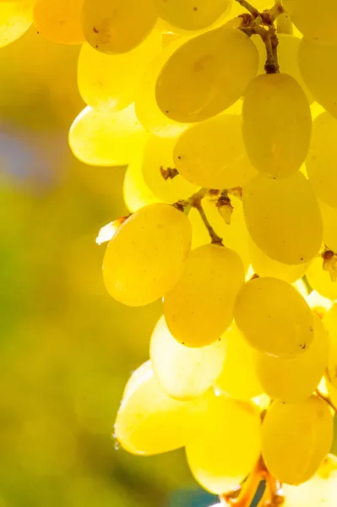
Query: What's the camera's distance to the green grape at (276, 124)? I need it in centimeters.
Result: 21.6 cm
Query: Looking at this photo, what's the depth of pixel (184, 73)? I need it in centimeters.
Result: 22.0 cm
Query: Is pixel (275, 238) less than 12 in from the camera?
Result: yes
